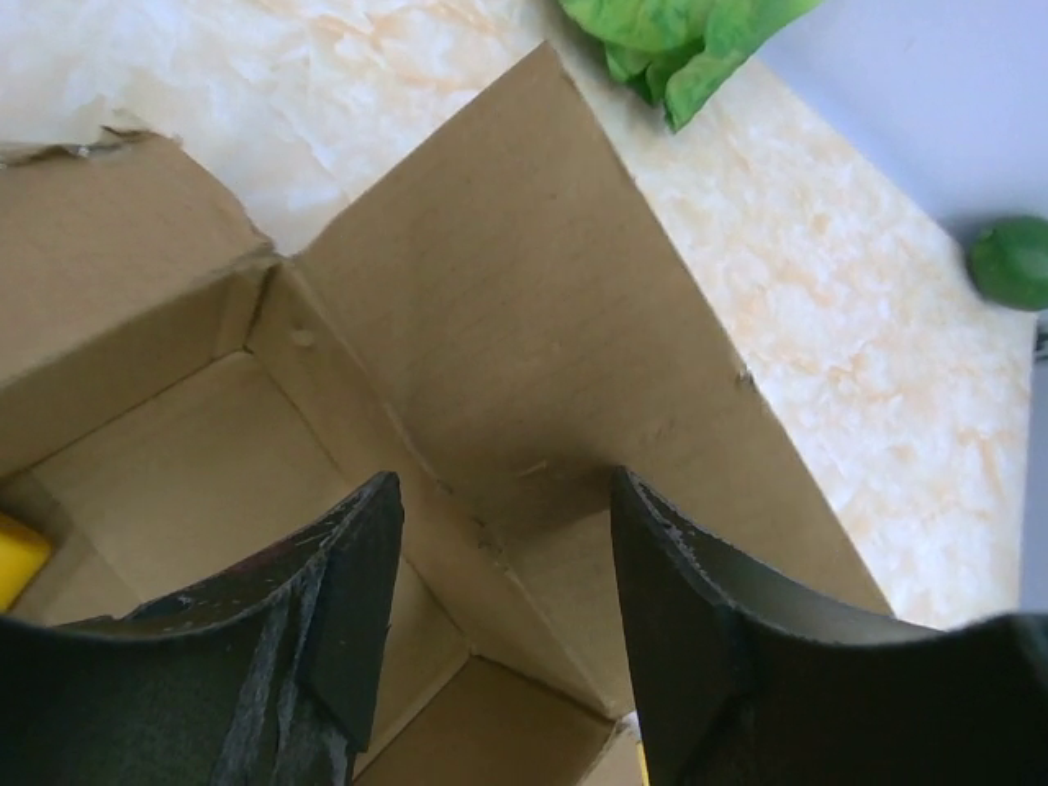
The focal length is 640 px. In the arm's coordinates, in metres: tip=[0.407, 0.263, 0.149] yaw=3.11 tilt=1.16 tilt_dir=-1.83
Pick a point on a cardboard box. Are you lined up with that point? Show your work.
Cardboard box: pixel (496, 334)
Going straight down, the gripper lands at: (471, 492)
Error right in the image ≈ -0.004 m
Error up in the image ≈ 0.035 m
Image right, in the arm's axes = (cos(yaw), sin(yaw)) = (cos(3.11), sin(3.11)) = (-1.000, 0.032)
Image up, in the arm's axes = (-sin(yaw), cos(yaw)) = (-0.032, -1.000)
Move = error right × image right + error up × image up = -0.004 × (-1.000, 0.032) + 0.035 × (-0.032, -1.000) = (0.003, -0.035) m
Target = tip + move = (0.407, 0.263) + (0.003, -0.035) = (0.410, 0.228) m
Length of the move = √(0.003² + (-0.035)²) = 0.035 m
Lined up (within 0.02 m)? 0.035 ≥ 0.02, so no
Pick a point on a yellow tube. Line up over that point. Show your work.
Yellow tube: pixel (23, 547)
Going straight down, the gripper lands at: (471, 492)
Error right in the image ≈ -0.106 m
Error up in the image ≈ -0.015 m
Image right, in the arm's axes = (cos(yaw), sin(yaw)) = (cos(3.11), sin(3.11)) = (-1.000, 0.032)
Image up, in the arm's axes = (-sin(yaw), cos(yaw)) = (-0.032, -1.000)
Move = error right × image right + error up × image up = -0.106 × (-1.000, 0.032) + (-0.015) × (-0.032, -1.000) = (0.106, 0.012) m
Target = tip + move = (0.407, 0.263) + (0.106, 0.012) = (0.513, 0.275) m
Length of the move = √(0.106² + 0.012²) = 0.107 m
Lined up before moving (within 0.02 m)? 0.107 ≥ 0.02, so no
